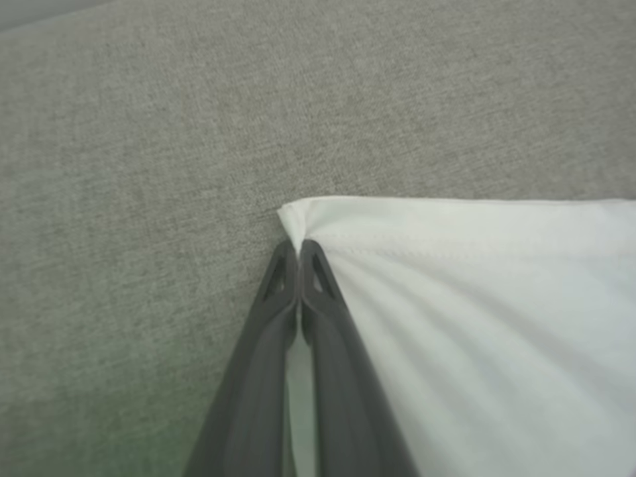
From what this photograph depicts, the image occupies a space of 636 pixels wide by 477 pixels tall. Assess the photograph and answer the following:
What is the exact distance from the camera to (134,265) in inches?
3.60

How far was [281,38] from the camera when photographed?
0.110m

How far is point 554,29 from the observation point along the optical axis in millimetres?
114

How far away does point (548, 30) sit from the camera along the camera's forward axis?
0.114 meters

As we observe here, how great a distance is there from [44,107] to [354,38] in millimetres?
108

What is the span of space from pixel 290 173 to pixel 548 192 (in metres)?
0.080

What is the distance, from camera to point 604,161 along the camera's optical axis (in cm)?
10.4

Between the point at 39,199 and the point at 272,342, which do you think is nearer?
the point at 272,342

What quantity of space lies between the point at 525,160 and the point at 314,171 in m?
0.066

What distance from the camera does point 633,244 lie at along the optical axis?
0.101 meters

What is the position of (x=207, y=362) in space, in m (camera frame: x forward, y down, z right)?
(0.087, 0.033, -0.030)

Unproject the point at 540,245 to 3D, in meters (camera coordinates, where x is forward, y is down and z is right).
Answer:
(0.100, 0.002, 0.067)

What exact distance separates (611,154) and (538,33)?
1.95 inches

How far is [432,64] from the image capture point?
0.356ft

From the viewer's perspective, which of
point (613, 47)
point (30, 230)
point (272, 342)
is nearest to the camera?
point (272, 342)

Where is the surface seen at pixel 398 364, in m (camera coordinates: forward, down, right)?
(0.091, 0.034, 0.022)

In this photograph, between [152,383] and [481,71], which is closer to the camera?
[152,383]

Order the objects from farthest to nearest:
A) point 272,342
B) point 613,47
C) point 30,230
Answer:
point 613,47 → point 30,230 → point 272,342

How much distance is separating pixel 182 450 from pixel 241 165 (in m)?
0.079

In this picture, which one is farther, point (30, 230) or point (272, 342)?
point (30, 230)

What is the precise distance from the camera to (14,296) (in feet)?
0.290

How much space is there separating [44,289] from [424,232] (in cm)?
11.1

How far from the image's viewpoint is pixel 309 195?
0.320 ft
